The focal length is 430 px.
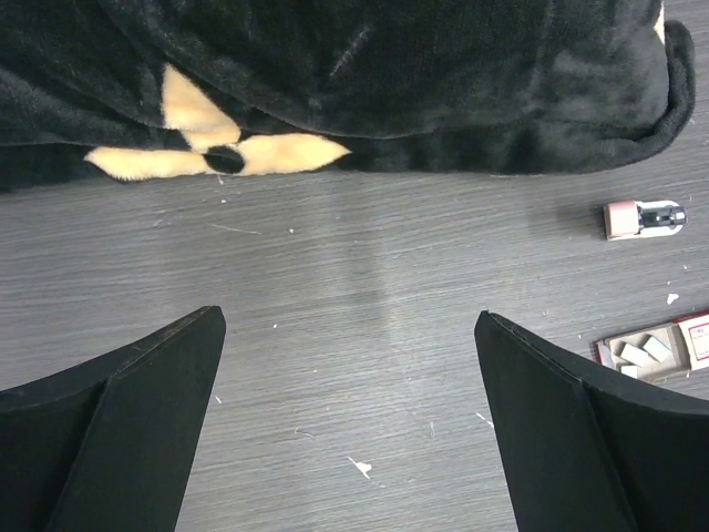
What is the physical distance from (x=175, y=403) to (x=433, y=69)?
201 millimetres

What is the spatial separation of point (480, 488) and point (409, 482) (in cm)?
5.6

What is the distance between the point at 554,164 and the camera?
29.2cm

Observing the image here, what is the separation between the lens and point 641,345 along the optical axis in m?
0.341

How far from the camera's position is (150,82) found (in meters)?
0.222

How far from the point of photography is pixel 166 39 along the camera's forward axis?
194 mm

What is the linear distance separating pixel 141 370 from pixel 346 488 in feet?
0.924

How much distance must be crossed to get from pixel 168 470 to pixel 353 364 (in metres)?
0.231

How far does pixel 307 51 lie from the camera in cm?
20.8

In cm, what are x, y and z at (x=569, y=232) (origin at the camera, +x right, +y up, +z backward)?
(17.1, 2.8, -34.2)

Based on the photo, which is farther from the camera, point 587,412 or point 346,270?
point 346,270

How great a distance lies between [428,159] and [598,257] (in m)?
0.163

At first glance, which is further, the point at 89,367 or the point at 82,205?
the point at 82,205

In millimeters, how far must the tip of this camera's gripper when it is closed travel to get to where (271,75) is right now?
138

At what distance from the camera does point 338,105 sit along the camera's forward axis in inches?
9.60

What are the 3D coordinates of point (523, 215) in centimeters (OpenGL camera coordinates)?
(13.3, 4.1, -34.1)

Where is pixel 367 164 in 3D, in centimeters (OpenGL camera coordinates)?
(0.9, 7.4, -31.0)

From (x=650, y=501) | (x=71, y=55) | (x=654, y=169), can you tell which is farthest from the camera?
(x=654, y=169)

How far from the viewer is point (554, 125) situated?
0.289 meters

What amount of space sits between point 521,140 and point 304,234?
0.167 meters

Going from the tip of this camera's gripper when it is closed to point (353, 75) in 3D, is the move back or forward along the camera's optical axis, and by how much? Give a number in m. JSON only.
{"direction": "forward", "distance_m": 0.074}

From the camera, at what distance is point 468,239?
338mm

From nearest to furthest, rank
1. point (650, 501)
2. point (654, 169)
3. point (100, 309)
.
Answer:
point (650, 501), point (100, 309), point (654, 169)

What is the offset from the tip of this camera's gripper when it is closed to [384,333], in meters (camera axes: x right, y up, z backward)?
(0.025, -0.033, -0.184)

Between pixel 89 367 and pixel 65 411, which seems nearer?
pixel 65 411

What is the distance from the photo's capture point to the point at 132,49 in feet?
0.667

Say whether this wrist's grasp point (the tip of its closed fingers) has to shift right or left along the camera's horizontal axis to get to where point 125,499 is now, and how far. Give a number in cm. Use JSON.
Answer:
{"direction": "left", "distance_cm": 4.4}
